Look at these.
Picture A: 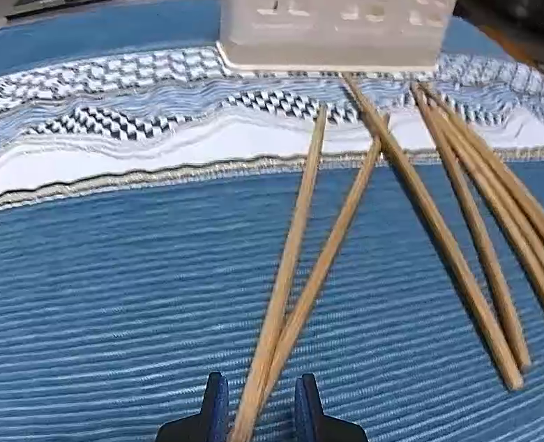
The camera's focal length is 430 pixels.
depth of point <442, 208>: 22.7 cm
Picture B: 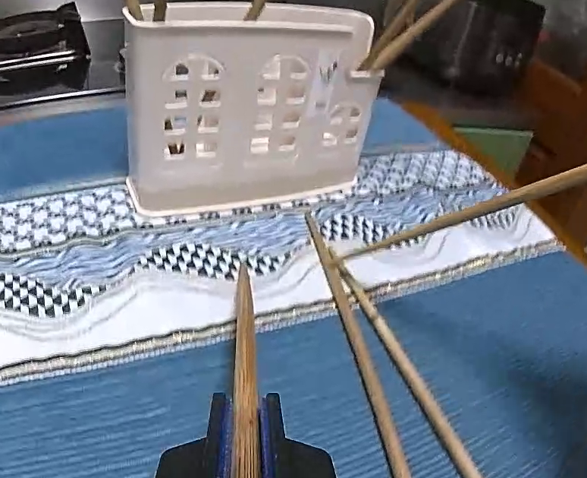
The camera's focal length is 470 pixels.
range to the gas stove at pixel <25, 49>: 60.6 cm
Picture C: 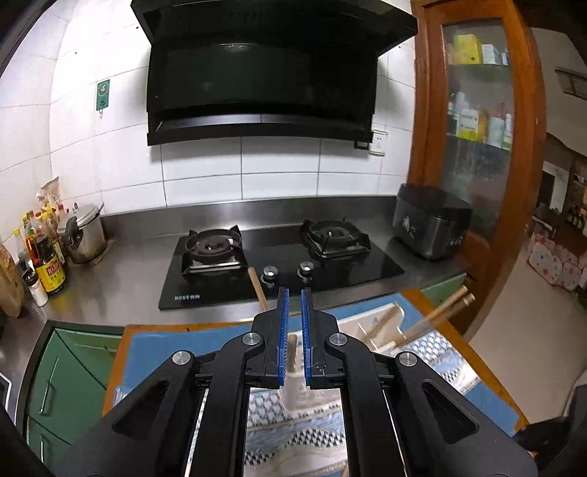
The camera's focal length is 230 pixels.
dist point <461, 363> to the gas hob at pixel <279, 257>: 61.9 cm
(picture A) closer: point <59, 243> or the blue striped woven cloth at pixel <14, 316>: the blue striped woven cloth at pixel <14, 316>
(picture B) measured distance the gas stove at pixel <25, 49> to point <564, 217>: 111.9 cm
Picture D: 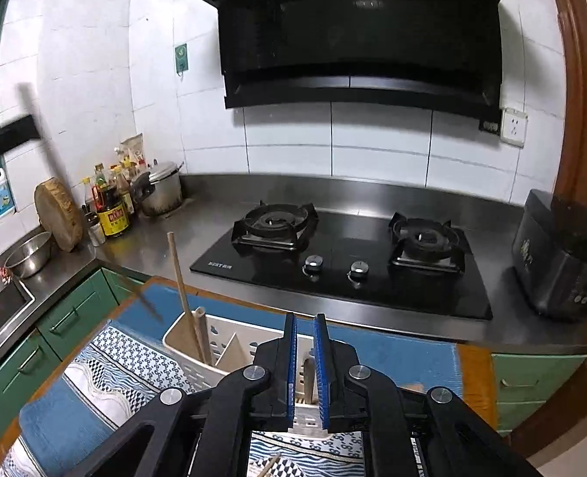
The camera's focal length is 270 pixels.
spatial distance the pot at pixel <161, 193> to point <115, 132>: 45.8 cm
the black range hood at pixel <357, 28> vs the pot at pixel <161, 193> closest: the black range hood
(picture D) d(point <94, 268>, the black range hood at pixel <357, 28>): 115.1 cm
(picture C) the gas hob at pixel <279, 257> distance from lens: 75.0 cm
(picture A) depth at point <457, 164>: 24.7 cm
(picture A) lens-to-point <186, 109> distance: 26.4 cm
